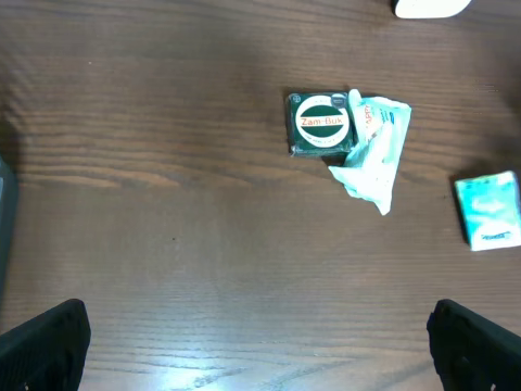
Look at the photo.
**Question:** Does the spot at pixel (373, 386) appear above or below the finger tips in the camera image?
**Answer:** below

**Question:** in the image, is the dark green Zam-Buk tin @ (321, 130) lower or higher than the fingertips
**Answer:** higher

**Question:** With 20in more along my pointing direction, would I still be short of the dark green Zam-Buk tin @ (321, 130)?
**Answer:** nope

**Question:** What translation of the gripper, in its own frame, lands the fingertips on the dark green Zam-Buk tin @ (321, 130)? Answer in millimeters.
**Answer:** 67mm right / 26mm down / 283mm forward

